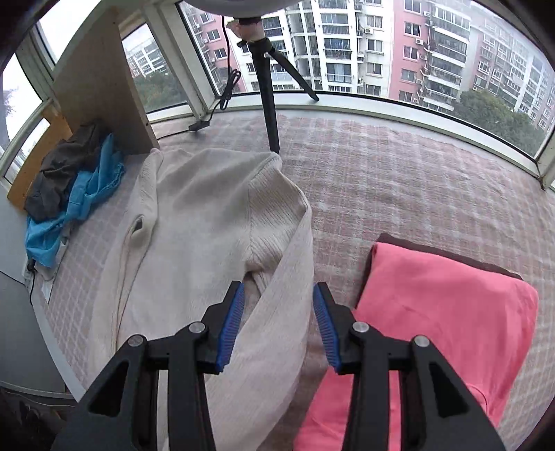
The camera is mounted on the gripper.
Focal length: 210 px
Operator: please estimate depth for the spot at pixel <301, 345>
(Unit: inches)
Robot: 7.2 inches.
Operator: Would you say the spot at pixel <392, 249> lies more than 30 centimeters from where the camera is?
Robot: nope
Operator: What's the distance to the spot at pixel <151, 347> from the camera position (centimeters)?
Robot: 6.6 centimeters, roughly.
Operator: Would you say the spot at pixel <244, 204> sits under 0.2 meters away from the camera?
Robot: nope
